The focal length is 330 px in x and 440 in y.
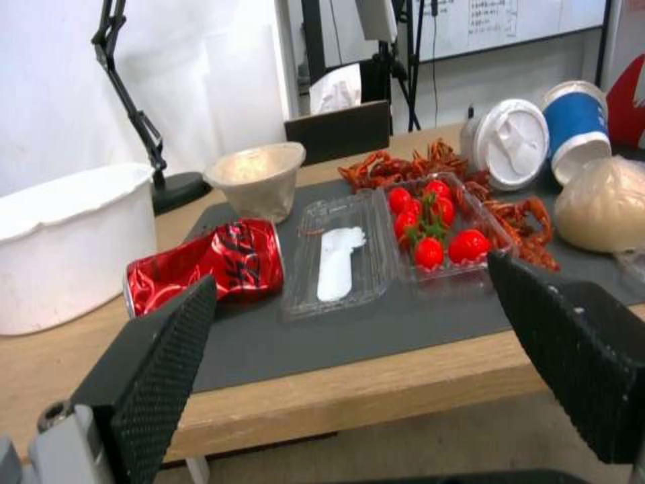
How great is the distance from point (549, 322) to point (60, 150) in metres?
1.01

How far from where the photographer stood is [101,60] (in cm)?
67.8

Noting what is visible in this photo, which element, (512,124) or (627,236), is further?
(512,124)

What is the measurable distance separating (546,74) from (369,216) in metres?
3.18

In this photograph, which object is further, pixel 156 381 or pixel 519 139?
pixel 519 139

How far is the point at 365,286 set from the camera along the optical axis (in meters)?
0.30

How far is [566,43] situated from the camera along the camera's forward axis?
106.34 inches

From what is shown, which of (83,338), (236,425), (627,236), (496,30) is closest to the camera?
(236,425)

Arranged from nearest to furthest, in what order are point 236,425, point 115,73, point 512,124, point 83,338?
point 236,425, point 83,338, point 512,124, point 115,73

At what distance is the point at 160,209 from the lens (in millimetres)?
630

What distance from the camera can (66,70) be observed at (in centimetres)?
74.3

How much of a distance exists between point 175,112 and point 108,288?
50.1cm

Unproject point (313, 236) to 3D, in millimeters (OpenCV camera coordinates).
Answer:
(-10, -8, 415)

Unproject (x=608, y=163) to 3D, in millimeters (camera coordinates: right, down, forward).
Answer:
(256, -54, 292)

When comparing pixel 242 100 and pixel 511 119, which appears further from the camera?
pixel 242 100

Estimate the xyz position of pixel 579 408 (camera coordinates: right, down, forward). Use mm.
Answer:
(62, 30, 79)

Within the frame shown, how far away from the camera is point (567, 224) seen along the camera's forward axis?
30.6 centimetres

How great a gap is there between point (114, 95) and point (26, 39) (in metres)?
0.19

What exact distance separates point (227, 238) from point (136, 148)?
0.64 metres

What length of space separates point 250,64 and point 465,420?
1.04 meters

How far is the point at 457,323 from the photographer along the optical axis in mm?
252

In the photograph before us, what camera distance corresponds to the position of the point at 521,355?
219 mm

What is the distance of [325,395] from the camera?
0.22 meters
